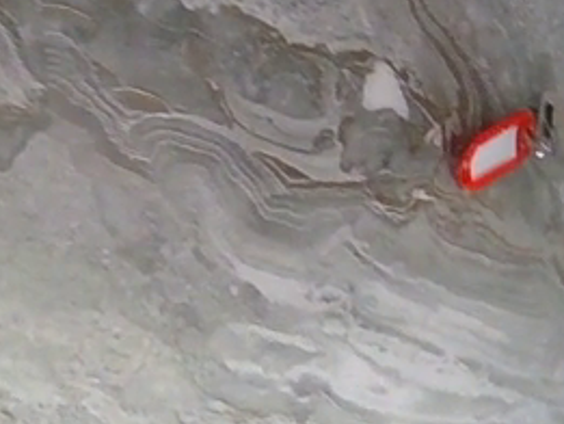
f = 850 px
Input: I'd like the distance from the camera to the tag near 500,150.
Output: 31.1 cm
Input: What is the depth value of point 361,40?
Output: 27.6 cm
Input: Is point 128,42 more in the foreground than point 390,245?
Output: yes
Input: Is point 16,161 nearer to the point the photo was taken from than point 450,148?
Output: yes
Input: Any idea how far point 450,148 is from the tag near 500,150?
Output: 2.2 cm
